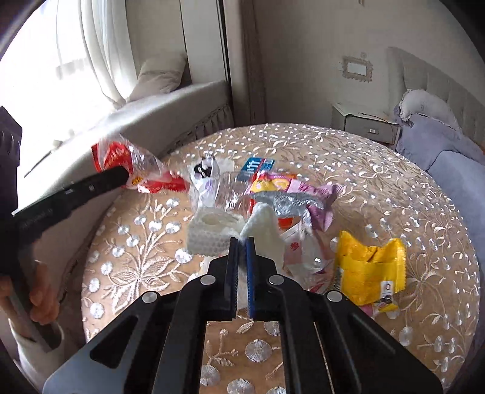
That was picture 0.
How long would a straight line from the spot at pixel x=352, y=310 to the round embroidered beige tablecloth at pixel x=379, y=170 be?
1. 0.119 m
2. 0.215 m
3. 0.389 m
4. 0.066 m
3. 0.389 m
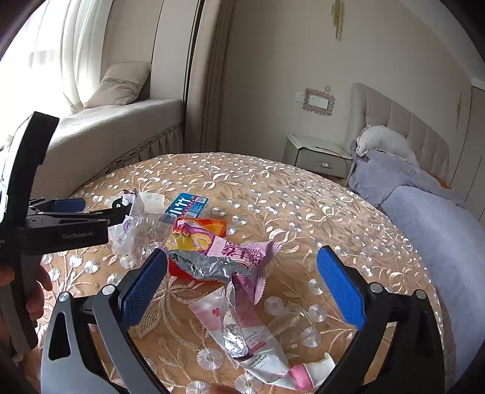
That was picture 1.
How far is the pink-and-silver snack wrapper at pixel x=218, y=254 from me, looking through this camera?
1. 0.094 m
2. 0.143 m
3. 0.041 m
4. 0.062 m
2. 0.143 m
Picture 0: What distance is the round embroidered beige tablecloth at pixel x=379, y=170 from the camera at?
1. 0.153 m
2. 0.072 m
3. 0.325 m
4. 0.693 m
3. 0.325 m
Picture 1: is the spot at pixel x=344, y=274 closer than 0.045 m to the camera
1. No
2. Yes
1. No
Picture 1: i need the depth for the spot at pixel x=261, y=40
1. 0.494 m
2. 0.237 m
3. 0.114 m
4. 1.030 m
4. 1.030 m
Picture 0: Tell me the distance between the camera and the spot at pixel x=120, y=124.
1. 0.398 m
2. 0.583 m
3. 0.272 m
1. 0.398 m
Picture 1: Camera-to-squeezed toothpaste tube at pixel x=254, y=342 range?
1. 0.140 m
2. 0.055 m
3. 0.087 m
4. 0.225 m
1. 0.140 m
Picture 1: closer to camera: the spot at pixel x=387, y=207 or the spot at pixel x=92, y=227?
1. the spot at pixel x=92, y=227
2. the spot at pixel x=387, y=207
1. the spot at pixel x=92, y=227
